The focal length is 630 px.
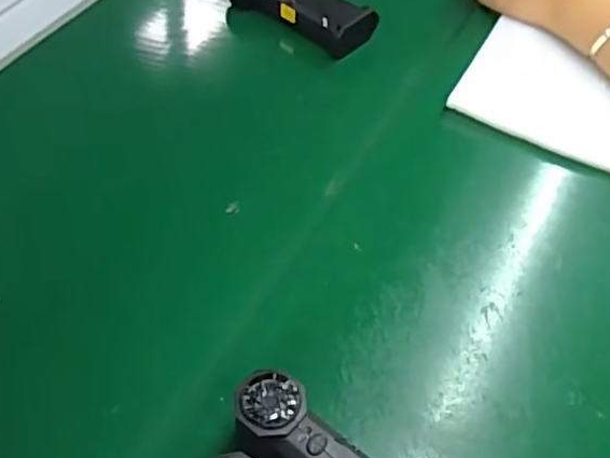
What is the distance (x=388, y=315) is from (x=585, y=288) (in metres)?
0.15

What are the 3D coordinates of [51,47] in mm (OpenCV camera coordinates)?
(-429, -303, 1089)

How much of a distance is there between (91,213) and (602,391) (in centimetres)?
82.5

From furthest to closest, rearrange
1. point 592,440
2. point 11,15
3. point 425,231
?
point 11,15, point 425,231, point 592,440

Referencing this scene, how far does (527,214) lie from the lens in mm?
492

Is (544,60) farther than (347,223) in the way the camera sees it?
Yes

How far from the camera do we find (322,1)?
64.4 centimetres

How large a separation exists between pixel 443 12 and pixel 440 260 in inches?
12.39

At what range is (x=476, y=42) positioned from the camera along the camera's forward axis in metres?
0.62

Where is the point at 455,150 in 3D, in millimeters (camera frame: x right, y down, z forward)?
(127, -65, 542)

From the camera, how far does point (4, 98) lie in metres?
0.99

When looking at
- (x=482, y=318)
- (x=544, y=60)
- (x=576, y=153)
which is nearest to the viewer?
(x=482, y=318)

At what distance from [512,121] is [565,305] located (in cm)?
18.9

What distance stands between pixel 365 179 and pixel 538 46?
0.23 m

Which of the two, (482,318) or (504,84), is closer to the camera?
(482,318)

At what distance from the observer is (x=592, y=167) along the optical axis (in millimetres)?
530

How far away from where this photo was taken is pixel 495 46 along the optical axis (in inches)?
24.03

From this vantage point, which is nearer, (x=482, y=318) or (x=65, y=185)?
(x=482, y=318)

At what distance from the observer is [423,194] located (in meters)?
0.51

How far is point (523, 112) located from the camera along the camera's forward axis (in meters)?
0.57

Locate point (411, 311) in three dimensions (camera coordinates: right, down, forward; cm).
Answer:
(7.4, 5.9, 43.8)

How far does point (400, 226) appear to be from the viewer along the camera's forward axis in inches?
19.15

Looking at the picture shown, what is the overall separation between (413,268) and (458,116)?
174 mm
